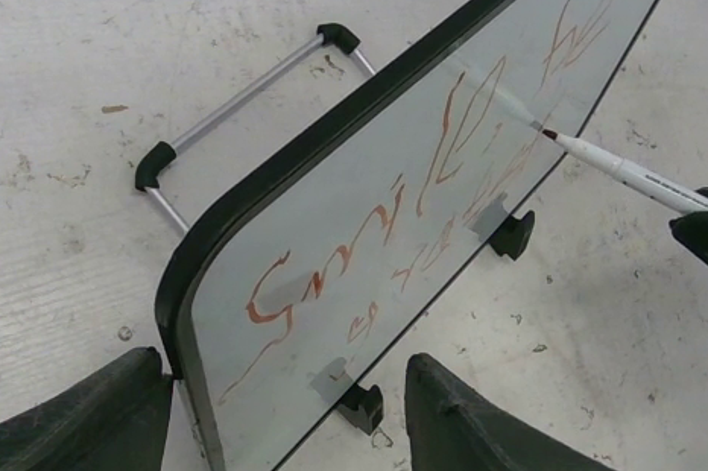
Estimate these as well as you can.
Suppose a toy car drives from the marker near (664, 190) straight to the photo's left side. Does it have to cross the middle of the photo?
[A] yes
[B] no
A
Seen from the camera, to align the gripper with the marker near (664, 190), should I move the marker near (664, 190) right or left?
[A] left
[B] right
A
